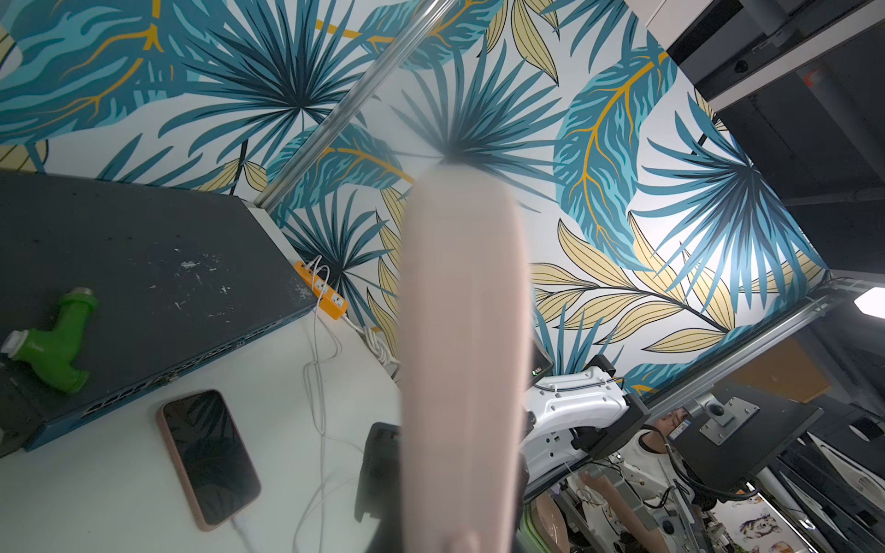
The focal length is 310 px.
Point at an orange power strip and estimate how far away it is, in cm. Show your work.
Location: (333, 304)
Edge pixels: (295, 270), (344, 313)
Size in pixels = √((344 - 295)² + (313 - 270)²) = 65 px
Real size ≈ 14.7 cm
Depth = focal length · real size / size in pixels = 310 · 14.7 / 65 = 70.1 cm
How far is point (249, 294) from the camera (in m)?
0.54
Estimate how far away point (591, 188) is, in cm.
72.0
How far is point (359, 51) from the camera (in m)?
0.69
